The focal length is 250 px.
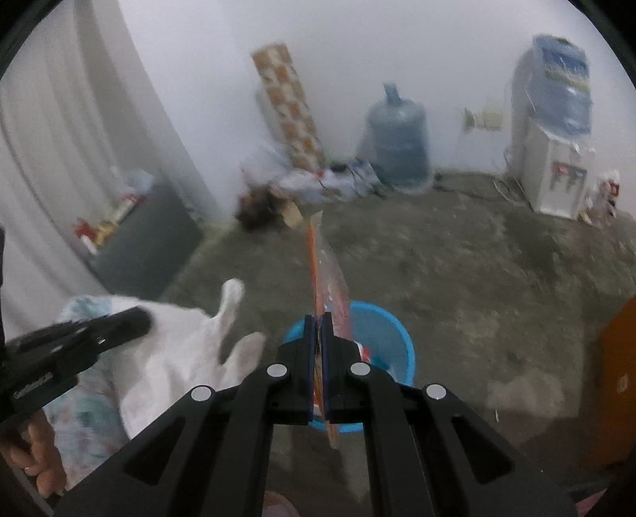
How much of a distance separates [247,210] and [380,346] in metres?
0.842

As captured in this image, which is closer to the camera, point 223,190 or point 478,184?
point 478,184

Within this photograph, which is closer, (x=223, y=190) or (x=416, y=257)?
(x=416, y=257)

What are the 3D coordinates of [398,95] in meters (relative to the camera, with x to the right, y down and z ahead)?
(0.345, -0.691, 0.797)

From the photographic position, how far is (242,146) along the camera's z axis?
1.208 metres

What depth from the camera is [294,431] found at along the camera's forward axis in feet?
1.672

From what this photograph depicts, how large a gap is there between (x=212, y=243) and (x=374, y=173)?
88.0cm

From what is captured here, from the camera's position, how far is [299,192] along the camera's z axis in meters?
1.106

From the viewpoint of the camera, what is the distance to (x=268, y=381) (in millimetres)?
71

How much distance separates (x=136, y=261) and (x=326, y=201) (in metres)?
0.942

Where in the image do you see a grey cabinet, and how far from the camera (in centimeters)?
(150,234), 95.2 centimeters

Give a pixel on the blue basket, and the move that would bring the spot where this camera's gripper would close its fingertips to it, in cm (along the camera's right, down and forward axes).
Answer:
[392,329], offset (14.6, 9.1, 30.9)

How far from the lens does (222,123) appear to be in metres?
1.058

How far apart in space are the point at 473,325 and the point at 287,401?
0.657 m

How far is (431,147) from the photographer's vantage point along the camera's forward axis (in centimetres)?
99.1

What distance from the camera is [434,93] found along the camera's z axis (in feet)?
2.553

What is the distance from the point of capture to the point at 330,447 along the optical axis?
1.517 feet

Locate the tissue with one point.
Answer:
[186, 346]

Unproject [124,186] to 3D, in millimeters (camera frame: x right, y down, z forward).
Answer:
(-984, -394, 930)

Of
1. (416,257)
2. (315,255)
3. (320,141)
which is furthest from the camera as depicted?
(320,141)
